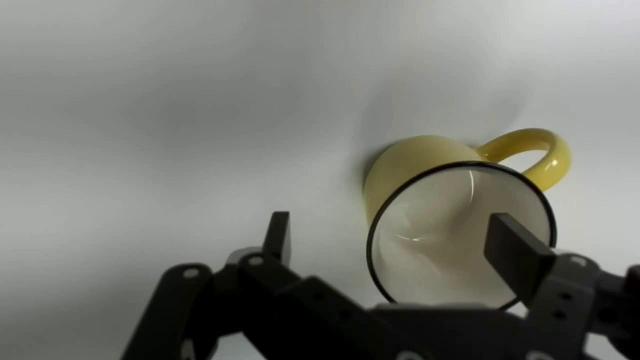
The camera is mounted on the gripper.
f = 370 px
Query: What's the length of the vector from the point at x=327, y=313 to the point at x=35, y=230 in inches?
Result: 11.3
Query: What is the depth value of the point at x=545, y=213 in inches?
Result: 6.7
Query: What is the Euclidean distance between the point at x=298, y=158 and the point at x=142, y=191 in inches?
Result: 4.5
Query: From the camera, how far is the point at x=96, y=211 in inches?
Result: 10.6
